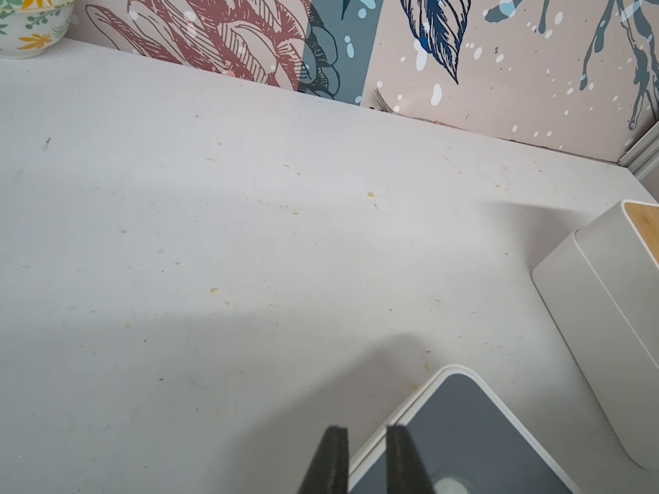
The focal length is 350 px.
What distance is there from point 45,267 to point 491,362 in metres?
0.311

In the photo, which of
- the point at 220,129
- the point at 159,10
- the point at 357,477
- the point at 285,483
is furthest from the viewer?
the point at 159,10

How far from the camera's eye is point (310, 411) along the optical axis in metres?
0.216

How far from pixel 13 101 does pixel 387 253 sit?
0.321m

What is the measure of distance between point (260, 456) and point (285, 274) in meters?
0.114

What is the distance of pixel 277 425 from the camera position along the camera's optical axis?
0.683 feet

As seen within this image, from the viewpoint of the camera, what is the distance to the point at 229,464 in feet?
0.631

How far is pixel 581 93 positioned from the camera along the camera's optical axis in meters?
0.539

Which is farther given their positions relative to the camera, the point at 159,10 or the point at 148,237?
the point at 159,10

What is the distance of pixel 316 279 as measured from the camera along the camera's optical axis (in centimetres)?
27.5

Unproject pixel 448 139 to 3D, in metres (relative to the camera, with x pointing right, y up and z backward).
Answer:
(0.167, 0.140, -0.468)

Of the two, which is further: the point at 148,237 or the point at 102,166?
the point at 102,166

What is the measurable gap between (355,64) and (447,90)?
14.8 centimetres

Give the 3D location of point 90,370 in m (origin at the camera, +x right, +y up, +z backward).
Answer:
(-0.126, -0.062, -0.205)

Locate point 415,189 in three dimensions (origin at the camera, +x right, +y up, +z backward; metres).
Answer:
(0.096, 0.060, -0.376)

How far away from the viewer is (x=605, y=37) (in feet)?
1.573

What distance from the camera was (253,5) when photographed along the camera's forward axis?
40.0 cm

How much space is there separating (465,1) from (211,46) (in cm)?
31.9

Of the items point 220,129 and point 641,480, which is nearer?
point 641,480

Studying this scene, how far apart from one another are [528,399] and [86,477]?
0.277 m

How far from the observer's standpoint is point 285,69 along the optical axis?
44.9 cm

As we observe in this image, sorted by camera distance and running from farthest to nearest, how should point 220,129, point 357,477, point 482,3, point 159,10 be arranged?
1. point 482,3
2. point 159,10
3. point 220,129
4. point 357,477

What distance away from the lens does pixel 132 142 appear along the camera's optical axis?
313 mm
